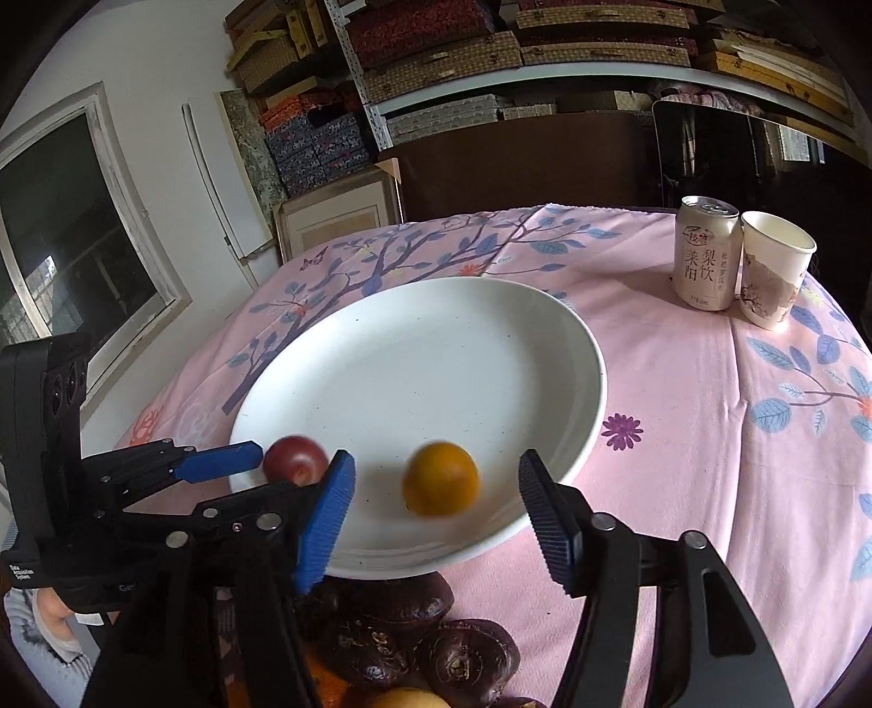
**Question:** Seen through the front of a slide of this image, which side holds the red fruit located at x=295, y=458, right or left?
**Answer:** left

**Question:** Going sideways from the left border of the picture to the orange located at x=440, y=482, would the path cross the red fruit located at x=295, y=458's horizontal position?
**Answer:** yes

